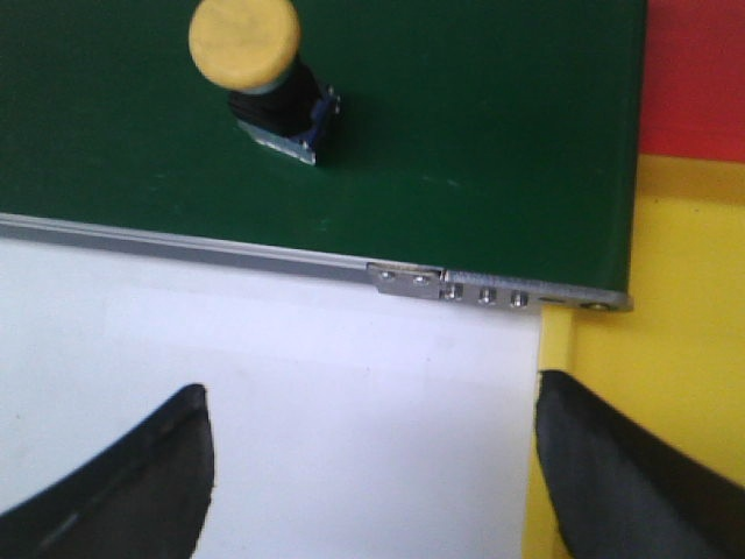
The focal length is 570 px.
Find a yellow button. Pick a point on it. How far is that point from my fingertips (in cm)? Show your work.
Where the fingertips would meet: at (383, 423), depth ~ 11.7 cm
Yellow button: at (245, 41), depth ~ 19.0 cm
Ahead = object depth - fingertip depth = 19.0 - 11.7 = 7.3 cm
Right of the fingertips ~ -4.4 cm
Down from the fingertips ~ -10.6 cm
Straight-line distance = sqrt(ahead**2 + right**2 + down**2) = sqrt(7.3**2 + (-4.4)**2 + (-10.6)**2) = 13.6 cm
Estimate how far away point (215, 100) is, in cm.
27.1
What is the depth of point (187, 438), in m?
0.10
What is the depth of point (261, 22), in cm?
18.9
